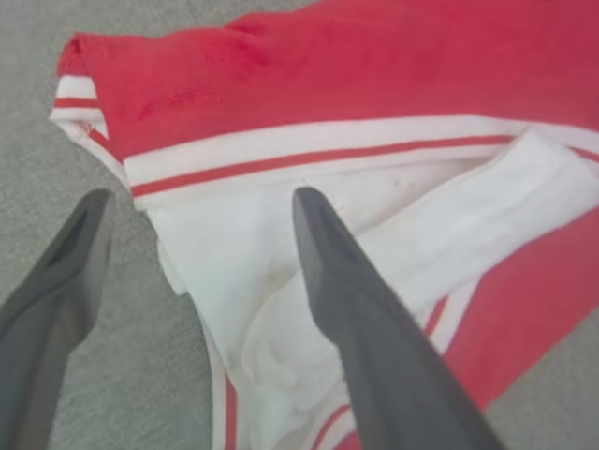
distance camera pixel x=595, y=352
Report lengths in centimetres. Number only.
19.7

So how far away from us is pixel x=191, y=249 in this picture (centimetres)? Number only.
15.8

Camera-to-pixel x=370, y=79 range (centimetres)? Number only.
18.1

Which is farther away in this picture, pixel x=432, y=133 or pixel x=142, y=209?
pixel x=432, y=133

How far does the camera sit from pixel x=345, y=172 (centimetres)? Number only.
17.2

